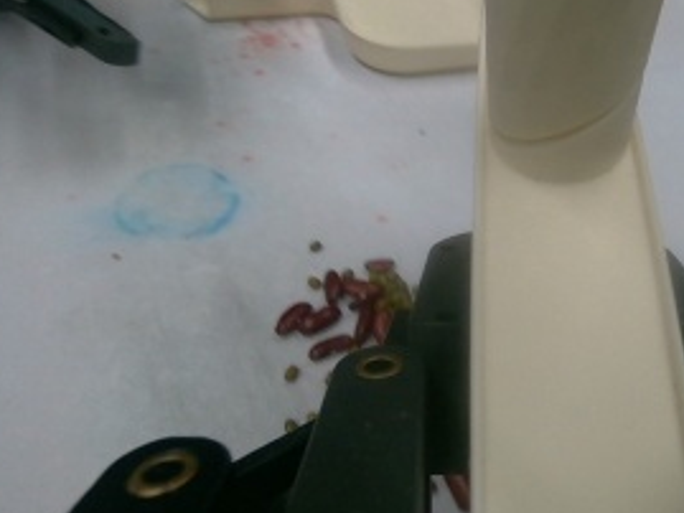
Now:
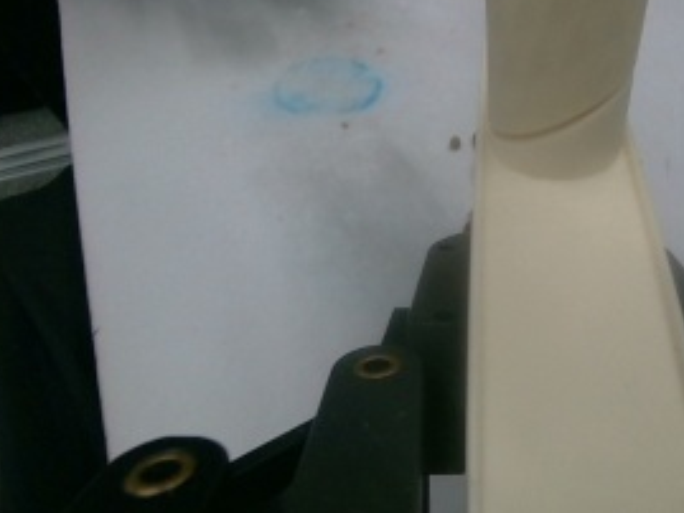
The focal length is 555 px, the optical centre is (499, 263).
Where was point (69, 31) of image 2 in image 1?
out of view
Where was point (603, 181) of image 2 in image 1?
moved
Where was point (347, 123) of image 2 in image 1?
[188, 250]
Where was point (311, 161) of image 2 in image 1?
[137, 299]
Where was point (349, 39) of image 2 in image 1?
[215, 141]
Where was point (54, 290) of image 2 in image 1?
out of view
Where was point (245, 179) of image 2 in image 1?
[53, 322]
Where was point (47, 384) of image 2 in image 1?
out of view
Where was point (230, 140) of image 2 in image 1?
[47, 270]
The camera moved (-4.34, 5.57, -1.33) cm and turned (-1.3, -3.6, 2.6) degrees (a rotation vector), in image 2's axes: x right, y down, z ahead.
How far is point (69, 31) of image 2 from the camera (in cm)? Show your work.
Match in image 1: out of view, so can't triangulate
Estimated depth ≈ 26.9 cm
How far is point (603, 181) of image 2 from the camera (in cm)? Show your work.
Match in image 1: it moved, so can't triangulate
Estimated depth ≈ 9.8 cm
